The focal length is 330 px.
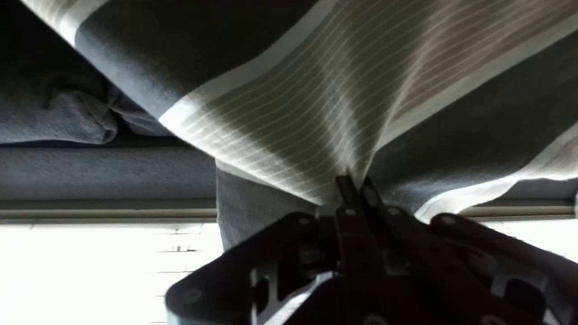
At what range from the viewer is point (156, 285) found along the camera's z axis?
0.656 m

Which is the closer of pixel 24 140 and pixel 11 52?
pixel 11 52

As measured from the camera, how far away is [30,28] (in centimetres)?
45.8

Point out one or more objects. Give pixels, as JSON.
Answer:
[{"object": "striped pillow", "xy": [312, 99]}]

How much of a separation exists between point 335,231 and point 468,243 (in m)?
0.044

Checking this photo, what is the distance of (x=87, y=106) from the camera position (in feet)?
1.605

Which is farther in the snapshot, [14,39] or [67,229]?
[67,229]

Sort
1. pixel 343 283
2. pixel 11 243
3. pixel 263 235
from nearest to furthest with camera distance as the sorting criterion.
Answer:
pixel 343 283 < pixel 263 235 < pixel 11 243

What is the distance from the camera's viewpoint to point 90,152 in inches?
22.20

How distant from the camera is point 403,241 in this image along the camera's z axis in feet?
0.340

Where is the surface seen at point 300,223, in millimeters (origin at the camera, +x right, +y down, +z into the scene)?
(3, 21, 118)

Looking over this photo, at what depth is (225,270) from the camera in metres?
0.094

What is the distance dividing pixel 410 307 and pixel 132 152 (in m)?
0.575

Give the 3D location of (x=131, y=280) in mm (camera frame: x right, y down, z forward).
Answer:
(-317, 233, 660)

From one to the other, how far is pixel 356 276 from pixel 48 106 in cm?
54.8

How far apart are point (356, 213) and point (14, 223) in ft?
2.549

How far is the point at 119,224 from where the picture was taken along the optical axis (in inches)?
25.98

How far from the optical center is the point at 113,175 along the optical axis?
1.982 feet
